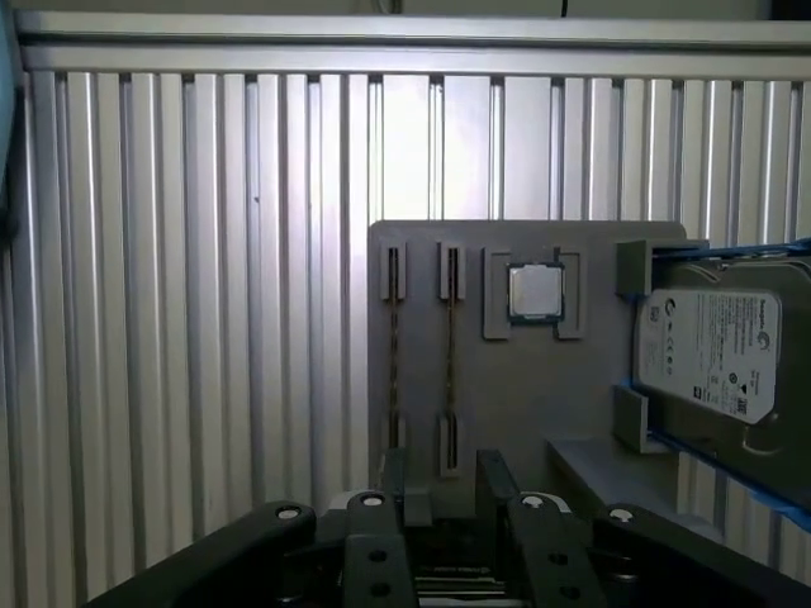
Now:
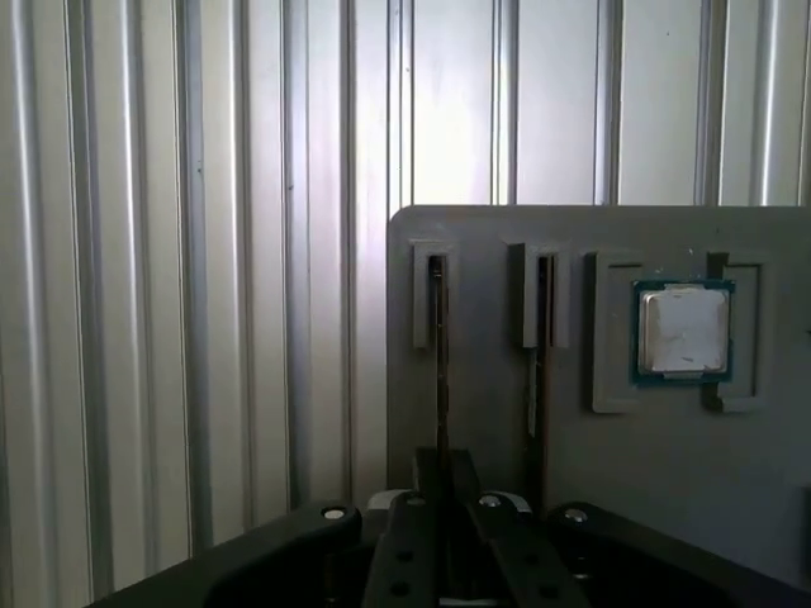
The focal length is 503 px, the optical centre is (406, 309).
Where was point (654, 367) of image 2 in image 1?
[518, 312]
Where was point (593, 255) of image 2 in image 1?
[484, 248]
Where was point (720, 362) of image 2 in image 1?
[556, 309]
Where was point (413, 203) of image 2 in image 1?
[382, 218]
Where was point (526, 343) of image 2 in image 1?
[442, 296]
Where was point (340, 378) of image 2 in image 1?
[339, 321]
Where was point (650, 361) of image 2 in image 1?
[516, 308]
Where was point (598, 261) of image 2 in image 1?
[486, 251]
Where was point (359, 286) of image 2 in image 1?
[350, 267]
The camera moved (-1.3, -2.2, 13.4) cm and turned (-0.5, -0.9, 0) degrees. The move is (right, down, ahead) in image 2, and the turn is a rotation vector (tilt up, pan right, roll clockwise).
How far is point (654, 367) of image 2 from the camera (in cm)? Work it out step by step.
Match in image 1: (518, 312)
Lens distortion: small
Corrected for the turn = (518, 312) rotated by (0.5, 0.9, 0) degrees = (526, 308)
Disparity in x = 526 - 654 = -128 px
Pixels from centre = 526 - 406 = 120 px
Depth = (focal length * move right - pixels from centre * move ahead) / disparity = (503 * (-1.3) - 120 * 13.4) / (-128) = (-653.9 - 1608) / (-128) = -2261.9 / (-128) = 17.7 cm
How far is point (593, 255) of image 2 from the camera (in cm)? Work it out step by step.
Match in image 1: (484, 248)
Lens distortion: small
Corrected for the turn = (484, 248) rotated by (0.5, 0.9, 0) degrees = (492, 243)
Disparity in x = 492 - 593 = -101 px
Pixels from centre = 492 - 406 = 86 px
Depth = (focal length * move right - pixels from centre * move ahead) / disparity = (503 * (-1.3) - 86 * 13.4) / (-101) = (-653.9 - 1152.4) / (-101) = -1806.3 / (-101) = 17.9 cm
